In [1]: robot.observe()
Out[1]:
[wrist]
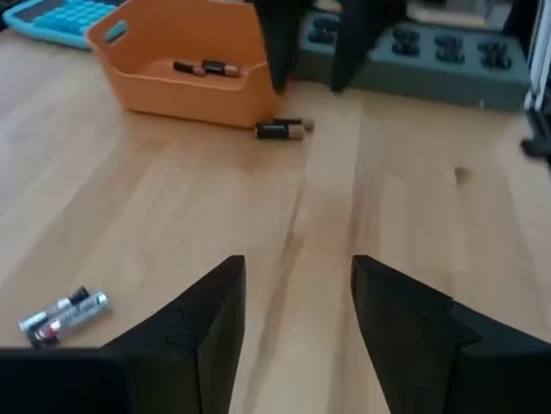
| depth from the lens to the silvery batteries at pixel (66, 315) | 23 cm |
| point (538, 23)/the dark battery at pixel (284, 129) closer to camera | The dark battery at pixel (284, 129) |
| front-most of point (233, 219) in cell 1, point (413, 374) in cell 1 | Point (413, 374) in cell 1 |
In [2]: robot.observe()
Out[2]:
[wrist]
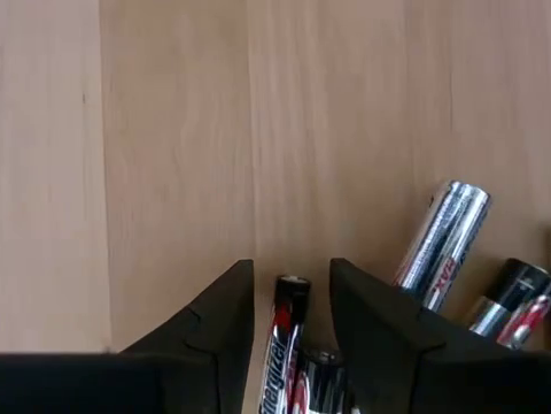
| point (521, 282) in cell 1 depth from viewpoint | 27 cm |
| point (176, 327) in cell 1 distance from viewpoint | 6 cm |
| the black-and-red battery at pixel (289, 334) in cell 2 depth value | 10 cm |
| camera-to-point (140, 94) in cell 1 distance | 38 cm |
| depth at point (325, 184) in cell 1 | 34 cm |
